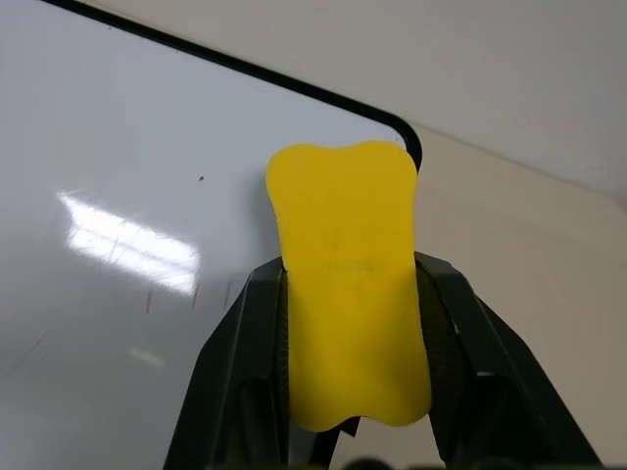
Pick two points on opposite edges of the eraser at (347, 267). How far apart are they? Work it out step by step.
Real span ≈ 6.3 cm
Edges: (339, 148), (357, 415)
Span in pixels = sqrt((357 - 339)^2 + (415 - 148)^2) = 268 px
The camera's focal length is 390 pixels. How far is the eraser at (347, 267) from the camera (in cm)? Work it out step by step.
Distance from the camera = focal length * real span / span in pixels = 390 * 6.3 / 268 = 9.2 cm
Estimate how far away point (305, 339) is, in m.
0.09
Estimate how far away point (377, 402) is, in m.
0.08
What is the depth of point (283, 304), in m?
0.08
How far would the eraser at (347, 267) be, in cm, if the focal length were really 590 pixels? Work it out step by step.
Distance from the camera = focal length * real span / span in pixels = 590 * 6.3 / 268 = 13.9 cm
